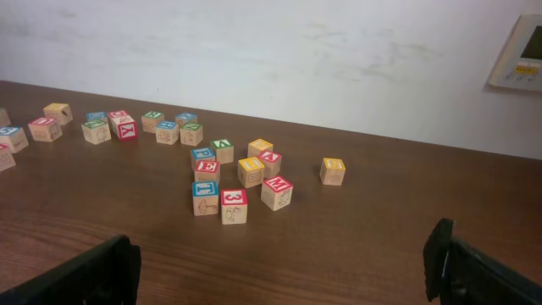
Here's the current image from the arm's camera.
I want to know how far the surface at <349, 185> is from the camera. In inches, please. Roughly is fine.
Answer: 17 in
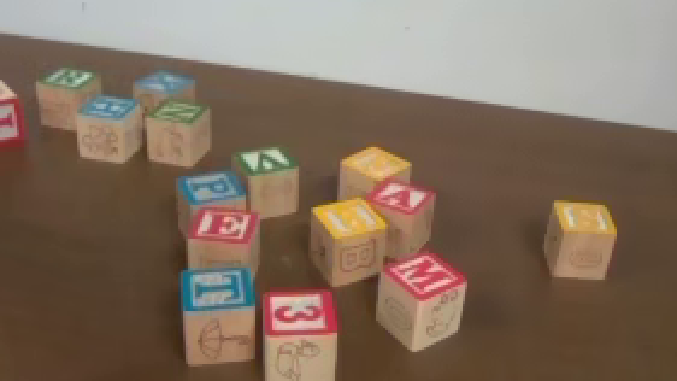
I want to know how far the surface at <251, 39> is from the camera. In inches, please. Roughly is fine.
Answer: 25 in
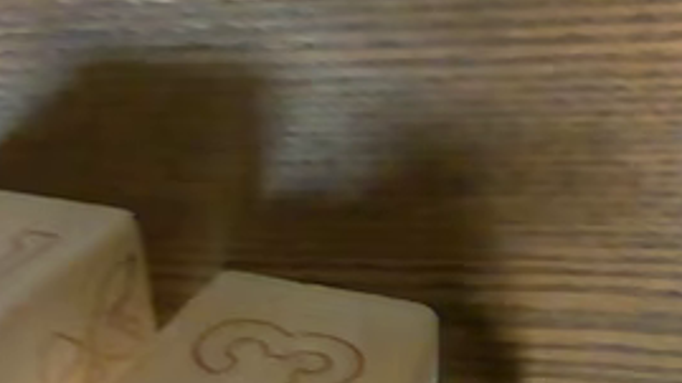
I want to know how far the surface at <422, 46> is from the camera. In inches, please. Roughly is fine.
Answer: 3 in
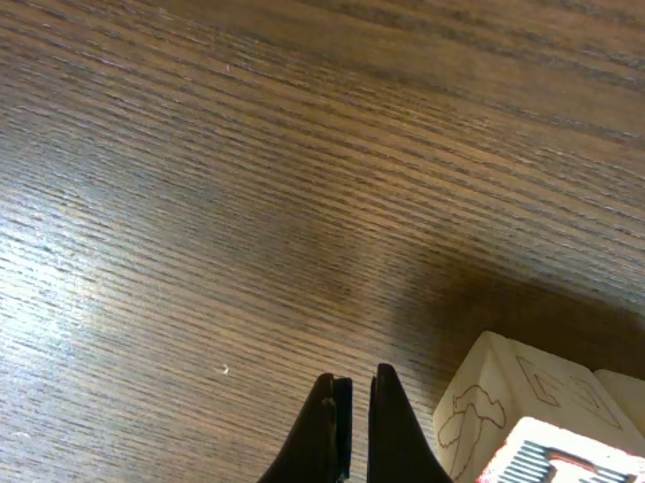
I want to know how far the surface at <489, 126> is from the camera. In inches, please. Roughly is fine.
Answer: 4 in
